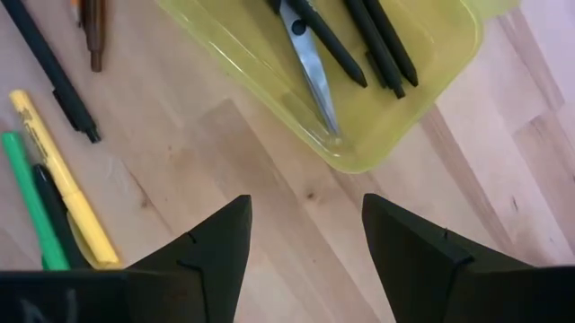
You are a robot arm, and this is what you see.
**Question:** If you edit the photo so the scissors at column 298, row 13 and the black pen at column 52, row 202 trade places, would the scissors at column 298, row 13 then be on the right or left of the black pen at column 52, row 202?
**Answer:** Left.

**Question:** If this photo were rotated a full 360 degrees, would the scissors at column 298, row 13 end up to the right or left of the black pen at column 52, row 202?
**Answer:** Right.

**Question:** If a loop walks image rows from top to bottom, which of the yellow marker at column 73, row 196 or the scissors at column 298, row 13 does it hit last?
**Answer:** The yellow marker.

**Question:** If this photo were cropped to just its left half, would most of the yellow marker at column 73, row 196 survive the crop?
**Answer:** Yes.

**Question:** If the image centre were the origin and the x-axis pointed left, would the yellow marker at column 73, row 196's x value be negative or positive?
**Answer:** Positive.

